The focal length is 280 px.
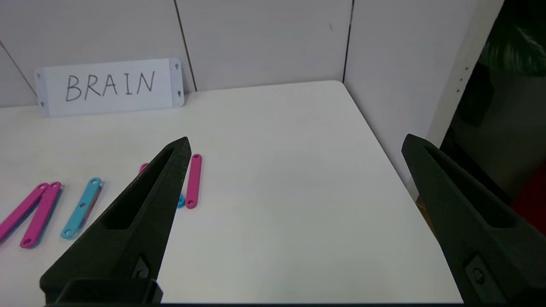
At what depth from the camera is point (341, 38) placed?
679mm

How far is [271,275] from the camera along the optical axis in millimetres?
352

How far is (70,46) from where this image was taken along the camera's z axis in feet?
2.077

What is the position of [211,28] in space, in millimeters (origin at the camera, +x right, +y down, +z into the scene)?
(-147, -296, 637)

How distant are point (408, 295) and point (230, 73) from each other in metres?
0.604

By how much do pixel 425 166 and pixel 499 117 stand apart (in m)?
1.517

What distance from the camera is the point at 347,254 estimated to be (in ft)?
1.209

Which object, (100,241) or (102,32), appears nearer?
(100,241)

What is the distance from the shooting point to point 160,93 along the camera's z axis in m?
0.671

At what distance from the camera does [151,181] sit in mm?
98

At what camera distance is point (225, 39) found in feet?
2.150

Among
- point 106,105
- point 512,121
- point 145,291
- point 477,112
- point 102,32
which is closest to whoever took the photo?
point 145,291

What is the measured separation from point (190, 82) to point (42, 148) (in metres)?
0.348

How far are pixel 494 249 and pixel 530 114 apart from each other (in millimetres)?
1454

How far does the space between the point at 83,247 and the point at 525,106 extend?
1.536 meters

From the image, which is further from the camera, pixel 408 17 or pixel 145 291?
pixel 408 17

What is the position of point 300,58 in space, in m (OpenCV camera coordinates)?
(0.064, -0.250, 0.701)

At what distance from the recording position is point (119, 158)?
542 millimetres

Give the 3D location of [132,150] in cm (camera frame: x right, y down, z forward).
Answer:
(-28.7, -1.3, 55.9)

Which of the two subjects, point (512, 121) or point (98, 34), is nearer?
point (98, 34)

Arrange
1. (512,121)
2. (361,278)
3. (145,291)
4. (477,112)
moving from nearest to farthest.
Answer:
1. (145,291)
2. (361,278)
3. (477,112)
4. (512,121)

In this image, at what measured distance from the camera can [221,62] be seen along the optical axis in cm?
68.9

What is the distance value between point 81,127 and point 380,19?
674 mm
